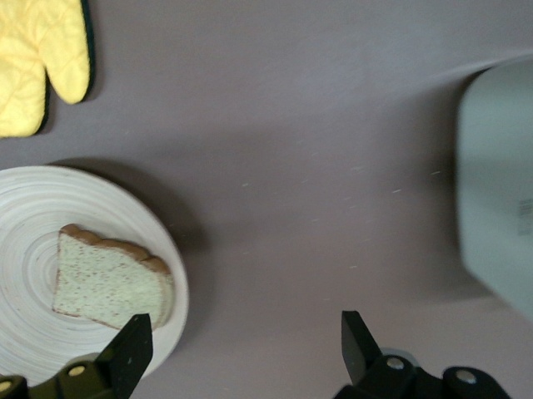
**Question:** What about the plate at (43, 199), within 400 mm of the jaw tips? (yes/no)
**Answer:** Yes

